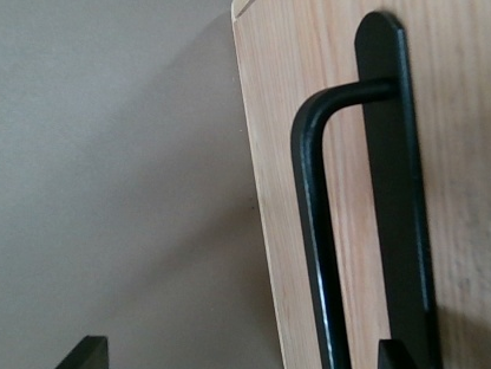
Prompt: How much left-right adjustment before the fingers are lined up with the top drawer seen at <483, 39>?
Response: I'd say 6.3 cm right.

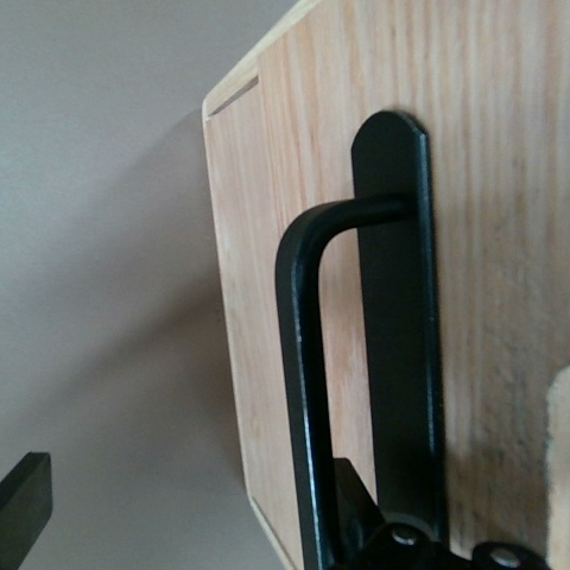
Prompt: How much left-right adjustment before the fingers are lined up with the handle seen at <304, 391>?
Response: I'd say 3.5 cm right.

